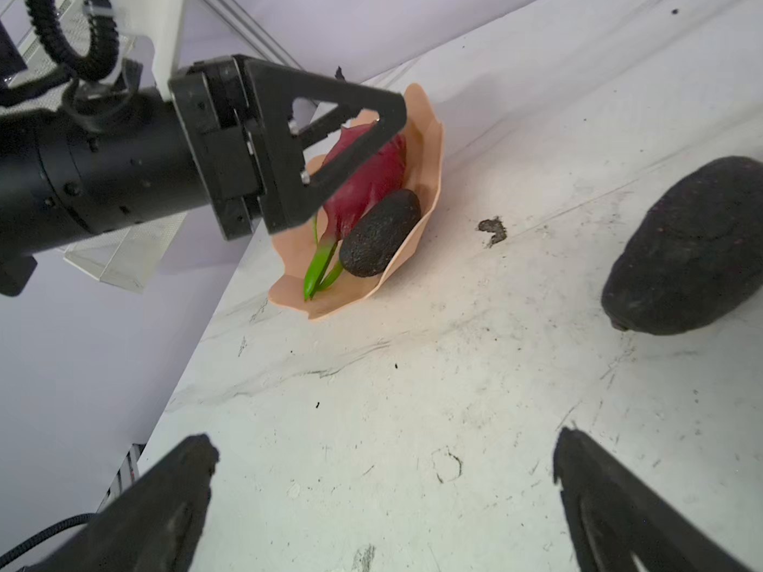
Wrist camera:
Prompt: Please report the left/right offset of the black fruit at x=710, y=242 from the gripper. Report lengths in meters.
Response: That's 0.146 meters right.

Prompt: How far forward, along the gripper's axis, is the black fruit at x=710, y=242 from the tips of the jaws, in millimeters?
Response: About 84 millimeters along the axis.

